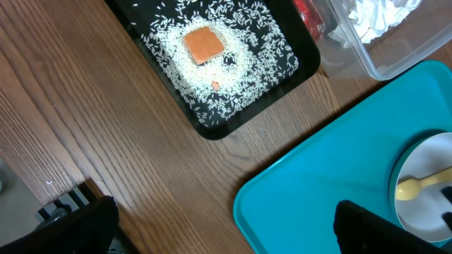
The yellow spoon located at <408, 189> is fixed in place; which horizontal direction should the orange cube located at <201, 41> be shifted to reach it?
Right

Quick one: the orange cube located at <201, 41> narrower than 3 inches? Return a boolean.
True

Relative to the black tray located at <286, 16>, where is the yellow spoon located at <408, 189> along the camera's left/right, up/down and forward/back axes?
8.8 inches to the right, then 9.8 inches down, then 3.0 inches forward

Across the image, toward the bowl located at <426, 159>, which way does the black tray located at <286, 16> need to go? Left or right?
Right

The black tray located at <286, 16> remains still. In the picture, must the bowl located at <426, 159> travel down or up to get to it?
Up

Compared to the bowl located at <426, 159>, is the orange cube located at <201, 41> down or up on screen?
Up

